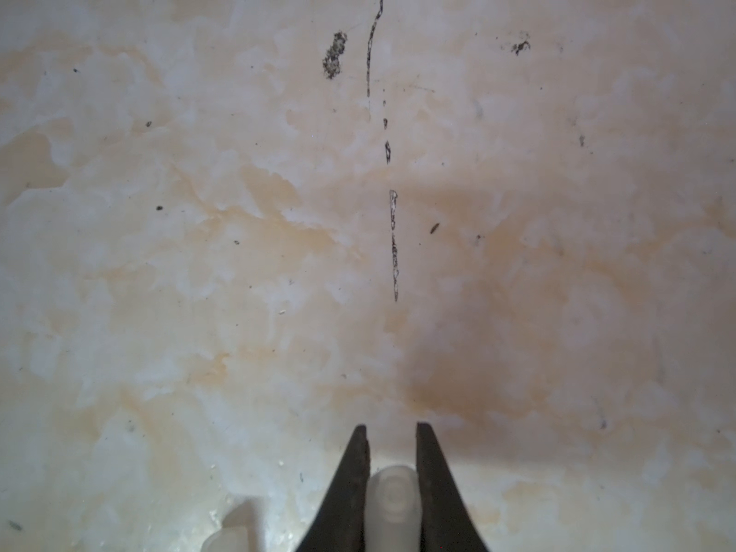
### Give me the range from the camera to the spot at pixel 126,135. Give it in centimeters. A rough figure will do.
15 cm.

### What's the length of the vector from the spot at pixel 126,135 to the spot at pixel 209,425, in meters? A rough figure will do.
0.12 m.

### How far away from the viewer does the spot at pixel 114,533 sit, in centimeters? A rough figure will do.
13 cm.

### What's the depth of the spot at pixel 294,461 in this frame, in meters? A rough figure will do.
0.12 m.

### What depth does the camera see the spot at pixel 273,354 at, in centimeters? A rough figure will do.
13 cm.

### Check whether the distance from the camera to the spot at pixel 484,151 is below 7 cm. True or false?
False.

